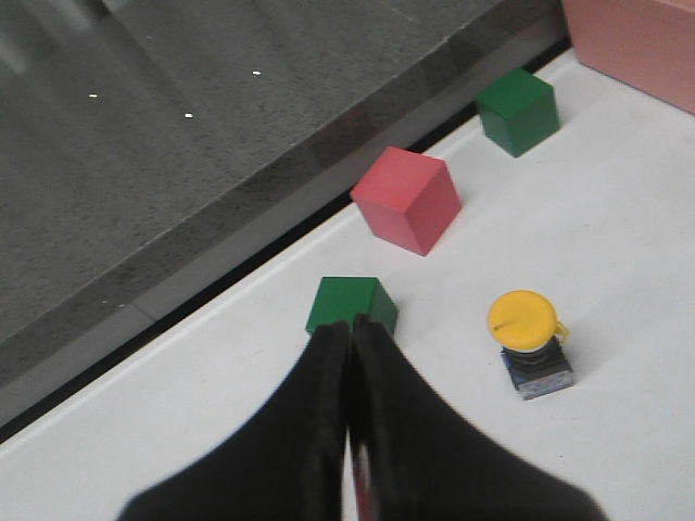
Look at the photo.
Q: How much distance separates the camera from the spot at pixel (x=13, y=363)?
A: Around 0.468 meters.
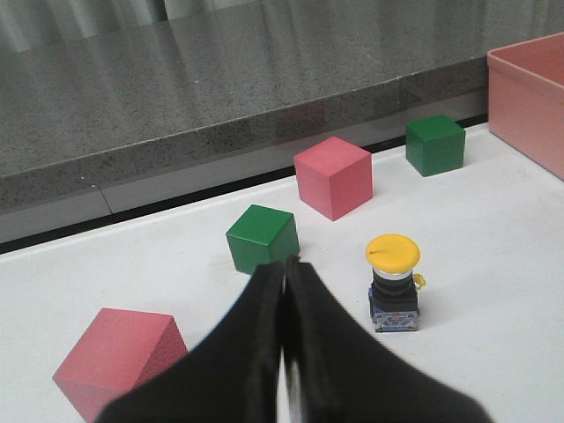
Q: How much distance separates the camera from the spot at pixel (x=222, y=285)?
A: Around 0.418 meters.
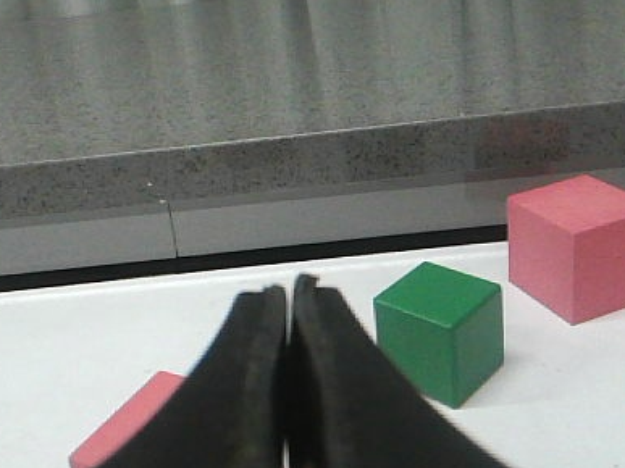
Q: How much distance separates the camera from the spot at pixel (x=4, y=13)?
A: Around 1.142 meters.
